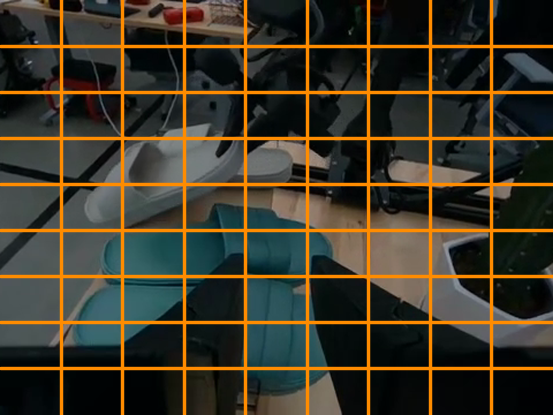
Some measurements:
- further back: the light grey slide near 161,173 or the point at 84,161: The point at 84,161
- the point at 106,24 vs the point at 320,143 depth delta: 56 in
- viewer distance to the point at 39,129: 95 in
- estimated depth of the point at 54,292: 58 in
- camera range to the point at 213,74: 15 in
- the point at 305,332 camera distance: 14 in
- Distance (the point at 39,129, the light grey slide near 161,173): 97 in
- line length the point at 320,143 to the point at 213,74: 6 in
